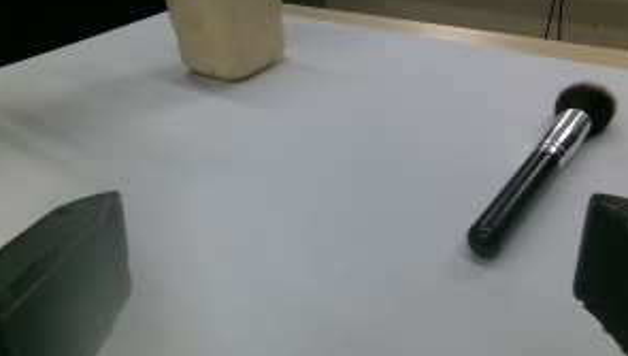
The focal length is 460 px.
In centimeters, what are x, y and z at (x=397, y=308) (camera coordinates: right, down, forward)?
(3.5, 5.6, 19.9)

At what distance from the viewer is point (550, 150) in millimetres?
256

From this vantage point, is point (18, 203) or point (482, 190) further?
point (18, 203)

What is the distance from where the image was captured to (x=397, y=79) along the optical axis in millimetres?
387

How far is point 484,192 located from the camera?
256 mm

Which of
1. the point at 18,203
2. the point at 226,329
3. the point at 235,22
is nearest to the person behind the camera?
the point at 226,329

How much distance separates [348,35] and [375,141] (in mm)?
216

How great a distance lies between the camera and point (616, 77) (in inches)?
13.95

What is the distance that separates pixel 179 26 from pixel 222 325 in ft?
0.97

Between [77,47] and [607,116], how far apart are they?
546 mm

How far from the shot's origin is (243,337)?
0.633ft

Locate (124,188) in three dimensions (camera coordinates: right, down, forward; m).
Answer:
(-0.120, 0.007, 0.292)

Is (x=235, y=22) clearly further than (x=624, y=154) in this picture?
Yes

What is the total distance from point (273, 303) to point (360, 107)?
190 millimetres

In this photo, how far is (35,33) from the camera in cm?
74.1

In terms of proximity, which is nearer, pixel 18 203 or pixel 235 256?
pixel 235 256

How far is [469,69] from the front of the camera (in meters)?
0.39

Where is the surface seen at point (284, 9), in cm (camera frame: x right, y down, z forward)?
(-4.4, -24.5, 67.2)

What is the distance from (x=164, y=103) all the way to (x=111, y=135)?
2.22 inches

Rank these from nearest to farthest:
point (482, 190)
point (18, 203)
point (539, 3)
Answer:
point (482, 190)
point (18, 203)
point (539, 3)

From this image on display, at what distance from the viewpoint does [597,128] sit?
0.29 meters

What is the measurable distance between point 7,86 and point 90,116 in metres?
0.15

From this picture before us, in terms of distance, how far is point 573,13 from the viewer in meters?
1.31
